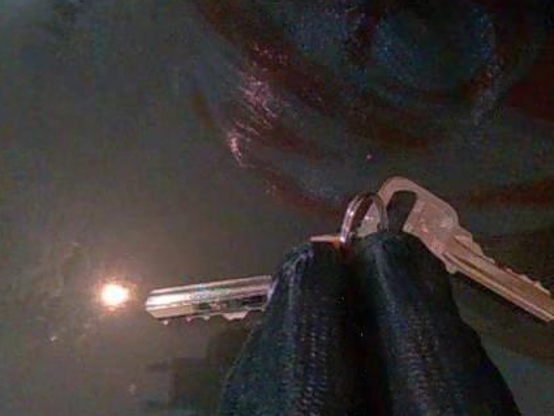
What depth would a depth sensor at the camera report for the keys at (442, 230) (millimetres)?
Answer:
approximately 134 mm
Am I right that pixel (379, 287) is closer to the camera than pixel (210, 232), or not?
Answer:
yes
How much distance lies between the keys at (442, 230) and pixel (379, 287), point to point (millimetres)?
Answer:
approximately 64 mm
Which one is more distant from the lens: pixel (501, 202) or pixel (412, 16)?
Answer:
pixel (412, 16)
What's the z-distance of pixel (512, 34) from the camera (millimetres)?
Answer:
approximately 173 mm
What's the depth of pixel (232, 304) in this frame (millimetres)?
Answer:
approximately 124 mm
Can you tell how far pixel (198, 309) is from the camera (millimetres)?
Answer:
approximately 131 mm
